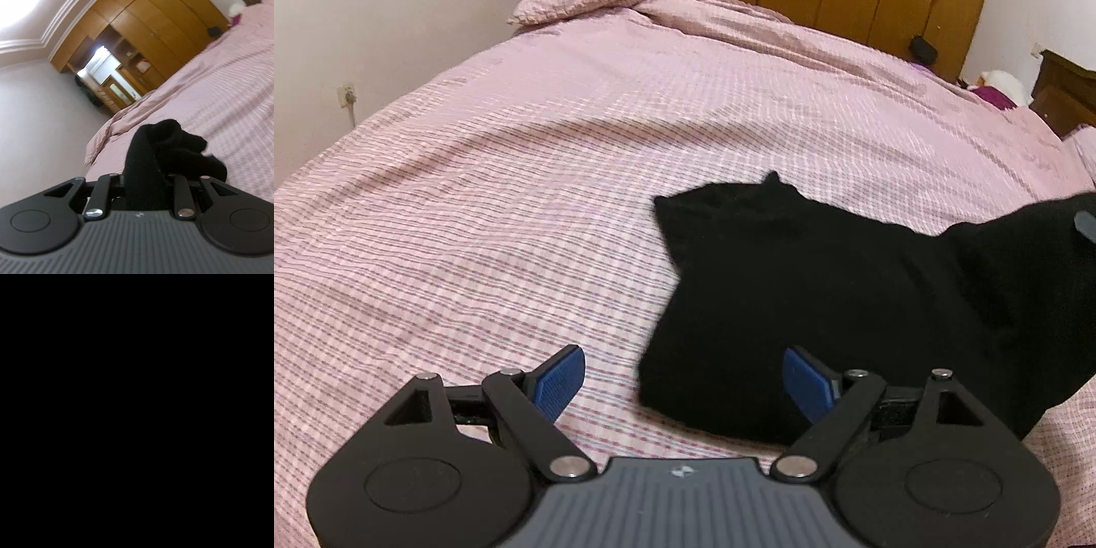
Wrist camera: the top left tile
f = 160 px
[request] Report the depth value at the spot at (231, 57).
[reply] roughly 526 mm
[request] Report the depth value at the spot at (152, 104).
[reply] roughly 914 mm
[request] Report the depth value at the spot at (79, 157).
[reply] roughly 2148 mm
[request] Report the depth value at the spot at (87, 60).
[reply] roughly 3043 mm
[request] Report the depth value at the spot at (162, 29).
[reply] roughly 2086 mm
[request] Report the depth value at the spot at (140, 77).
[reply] roughly 2889 mm
